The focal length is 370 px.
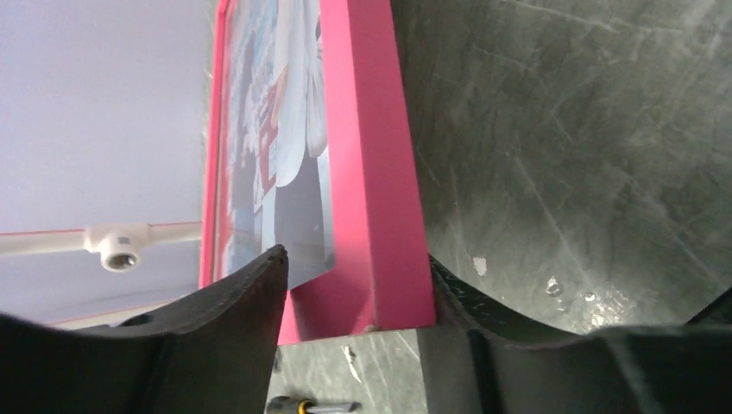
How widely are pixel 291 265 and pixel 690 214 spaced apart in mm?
147

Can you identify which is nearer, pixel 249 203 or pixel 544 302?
pixel 544 302

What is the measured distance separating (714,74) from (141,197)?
87.0 cm

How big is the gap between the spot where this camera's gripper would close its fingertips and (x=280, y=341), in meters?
0.05

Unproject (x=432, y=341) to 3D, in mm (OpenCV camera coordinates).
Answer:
(18, 36, 101)

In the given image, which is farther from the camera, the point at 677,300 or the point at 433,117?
the point at 433,117

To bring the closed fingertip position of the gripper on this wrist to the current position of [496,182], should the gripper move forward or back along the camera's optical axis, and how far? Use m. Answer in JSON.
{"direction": "forward", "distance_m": 0.032}

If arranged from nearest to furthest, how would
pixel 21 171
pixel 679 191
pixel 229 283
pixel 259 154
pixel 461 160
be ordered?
pixel 229 283
pixel 679 191
pixel 461 160
pixel 259 154
pixel 21 171

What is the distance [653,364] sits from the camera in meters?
0.03

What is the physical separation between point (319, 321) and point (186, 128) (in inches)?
27.92

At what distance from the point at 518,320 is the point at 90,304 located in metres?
1.04

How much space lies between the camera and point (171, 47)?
0.62 metres

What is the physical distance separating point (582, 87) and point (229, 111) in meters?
0.32

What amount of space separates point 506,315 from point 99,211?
2.859 ft

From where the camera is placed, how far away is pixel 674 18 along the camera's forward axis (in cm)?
12.0

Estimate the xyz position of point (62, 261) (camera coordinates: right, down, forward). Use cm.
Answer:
(-63.6, 11.0, 77.4)

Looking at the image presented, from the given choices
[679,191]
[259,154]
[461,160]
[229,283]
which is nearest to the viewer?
[229,283]

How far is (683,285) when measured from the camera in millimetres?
124

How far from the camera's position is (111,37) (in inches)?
22.67

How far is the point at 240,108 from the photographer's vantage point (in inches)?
12.91

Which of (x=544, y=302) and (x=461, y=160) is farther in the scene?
(x=461, y=160)

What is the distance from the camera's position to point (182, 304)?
87 mm

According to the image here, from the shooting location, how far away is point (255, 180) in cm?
25.5

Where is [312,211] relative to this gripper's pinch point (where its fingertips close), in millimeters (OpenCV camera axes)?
(-16, -16, 5)

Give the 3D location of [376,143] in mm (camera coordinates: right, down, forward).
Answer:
(3, -20, 111)

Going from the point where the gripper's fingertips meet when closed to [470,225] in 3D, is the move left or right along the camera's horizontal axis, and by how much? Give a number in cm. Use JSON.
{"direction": "right", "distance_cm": 6.2}

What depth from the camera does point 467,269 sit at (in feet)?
0.66
